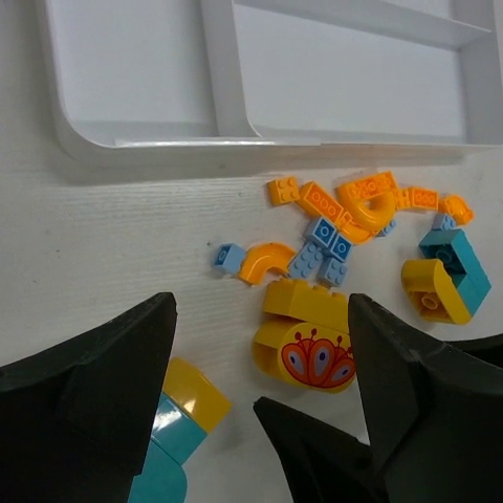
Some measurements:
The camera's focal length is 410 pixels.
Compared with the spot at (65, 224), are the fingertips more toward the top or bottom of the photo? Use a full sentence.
The fingertips are closer to the bottom edge than the spot at (65, 224).
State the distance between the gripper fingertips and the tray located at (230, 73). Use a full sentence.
The distance separating the tray located at (230, 73) from the fingertips is 0.142 meters.
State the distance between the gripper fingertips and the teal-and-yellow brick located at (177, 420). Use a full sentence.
The distance separating the teal-and-yellow brick located at (177, 420) from the fingertips is 0.096 meters.
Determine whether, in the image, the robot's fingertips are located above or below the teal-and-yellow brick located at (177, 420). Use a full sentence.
The robot's fingertips appear above the teal-and-yellow brick located at (177, 420) in the image.
